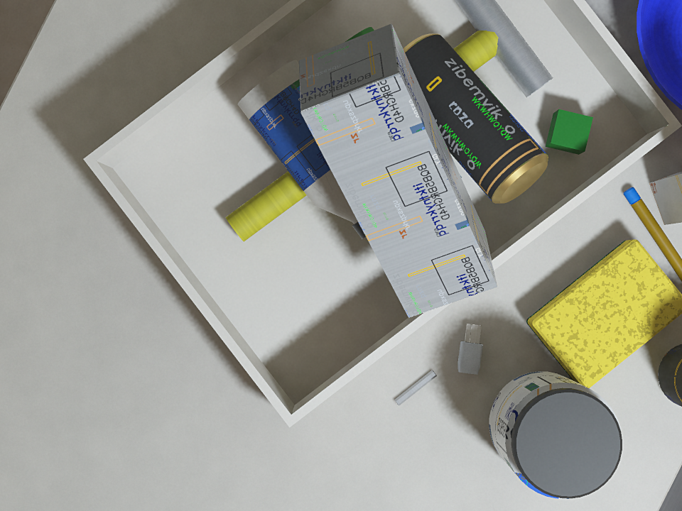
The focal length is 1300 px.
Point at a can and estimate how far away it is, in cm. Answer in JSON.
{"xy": [475, 122], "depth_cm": 94.7}
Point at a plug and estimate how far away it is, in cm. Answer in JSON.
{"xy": [470, 350], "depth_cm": 105.6}
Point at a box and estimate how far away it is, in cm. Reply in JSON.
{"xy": [396, 170], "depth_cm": 89.3}
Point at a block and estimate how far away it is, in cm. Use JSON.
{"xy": [569, 131], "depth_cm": 104.0}
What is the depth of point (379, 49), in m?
0.879
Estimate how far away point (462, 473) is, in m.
1.068
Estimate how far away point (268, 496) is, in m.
1.068
